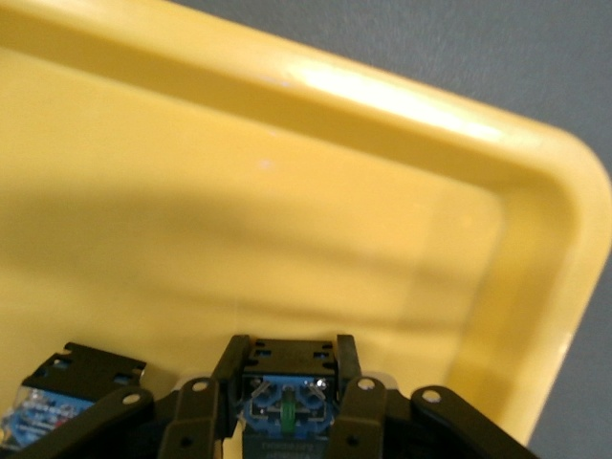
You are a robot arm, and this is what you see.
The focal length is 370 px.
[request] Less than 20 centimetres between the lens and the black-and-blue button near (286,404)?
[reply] Yes.
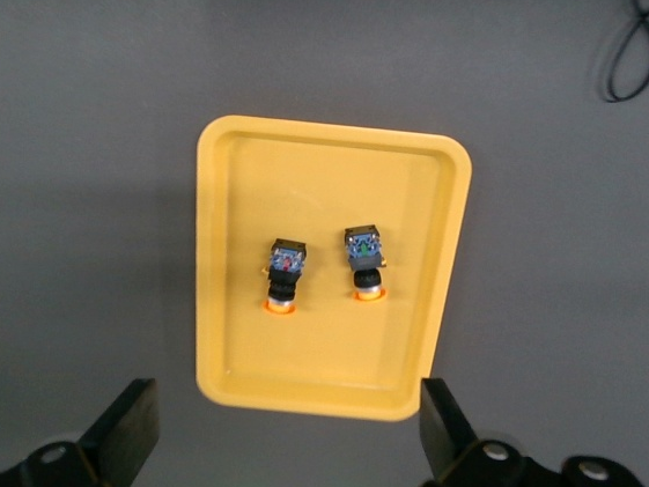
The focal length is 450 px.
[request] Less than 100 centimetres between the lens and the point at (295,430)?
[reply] Yes.
